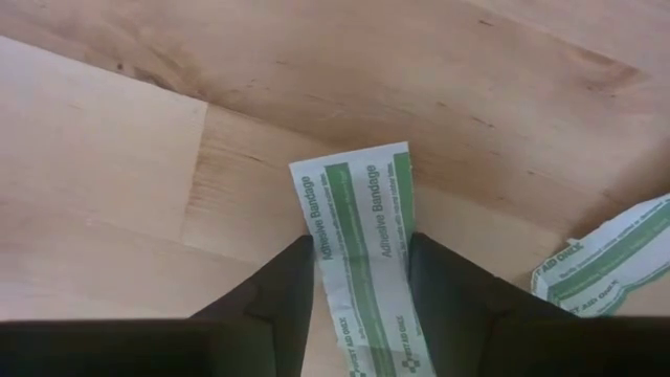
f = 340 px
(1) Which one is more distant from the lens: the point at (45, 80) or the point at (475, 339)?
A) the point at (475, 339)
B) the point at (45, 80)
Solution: B) the point at (45, 80)
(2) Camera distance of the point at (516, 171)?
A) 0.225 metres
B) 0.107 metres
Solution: B) 0.107 metres
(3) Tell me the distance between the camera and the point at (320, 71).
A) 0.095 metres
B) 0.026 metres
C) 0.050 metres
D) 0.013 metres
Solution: A) 0.095 metres
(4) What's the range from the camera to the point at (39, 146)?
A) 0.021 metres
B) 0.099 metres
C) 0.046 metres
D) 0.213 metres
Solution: B) 0.099 metres
